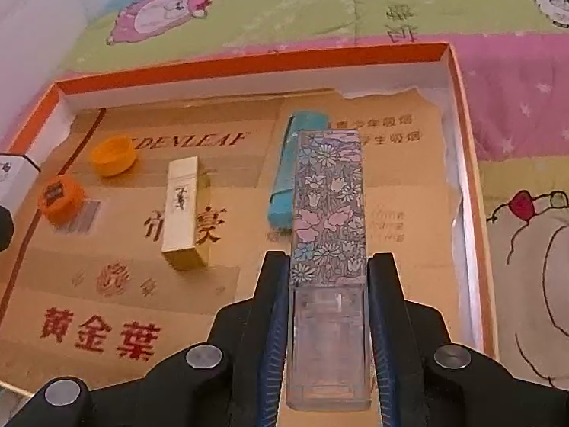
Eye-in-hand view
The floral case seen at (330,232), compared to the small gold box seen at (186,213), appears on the right side in the image.
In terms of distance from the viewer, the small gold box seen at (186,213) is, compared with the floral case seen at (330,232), farther.
